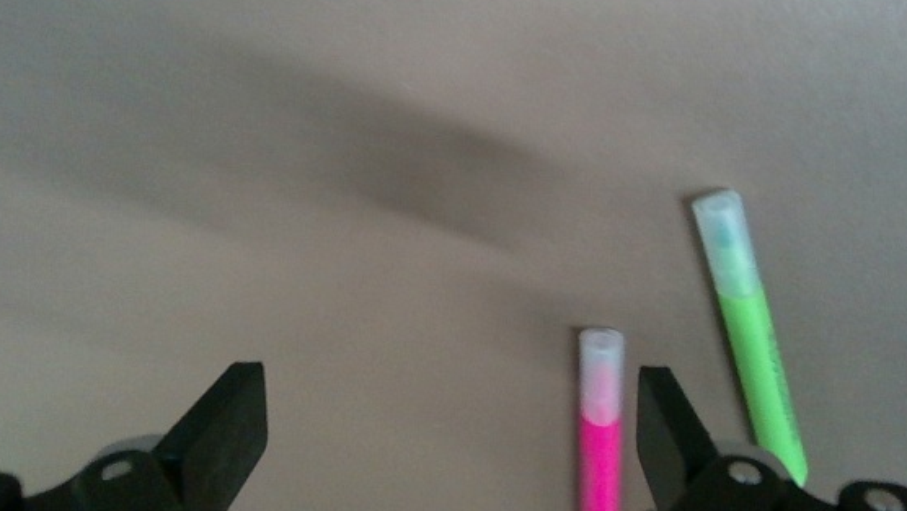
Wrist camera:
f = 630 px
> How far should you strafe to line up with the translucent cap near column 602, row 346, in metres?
Best guess: 0.052 metres to the right.
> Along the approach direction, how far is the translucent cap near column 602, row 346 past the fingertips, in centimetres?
Around 7.3 centimetres forward.
